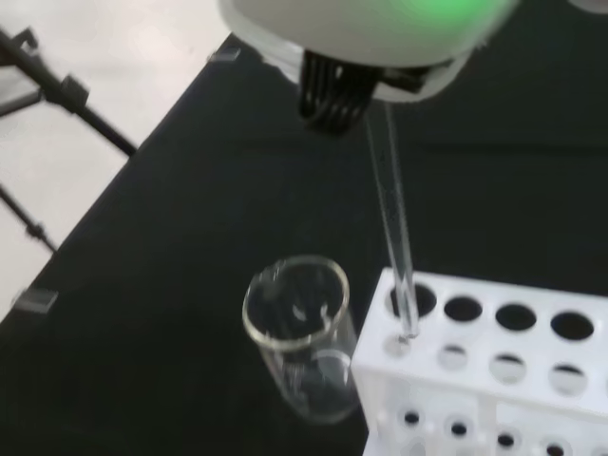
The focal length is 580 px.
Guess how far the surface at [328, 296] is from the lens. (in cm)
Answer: 38.3 cm
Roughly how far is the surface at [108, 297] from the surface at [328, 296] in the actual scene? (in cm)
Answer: 24.8 cm
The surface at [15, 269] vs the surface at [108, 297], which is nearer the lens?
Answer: the surface at [108, 297]
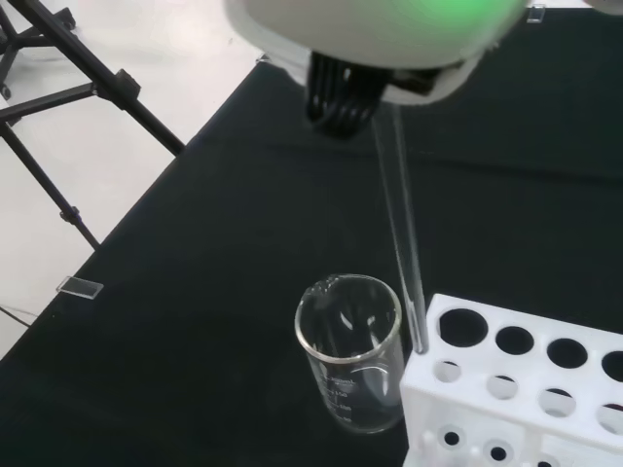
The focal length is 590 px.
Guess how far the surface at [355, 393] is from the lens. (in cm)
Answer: 37.7 cm
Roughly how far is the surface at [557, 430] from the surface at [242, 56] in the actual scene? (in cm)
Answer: 225.7 cm
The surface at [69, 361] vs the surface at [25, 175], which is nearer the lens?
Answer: the surface at [69, 361]
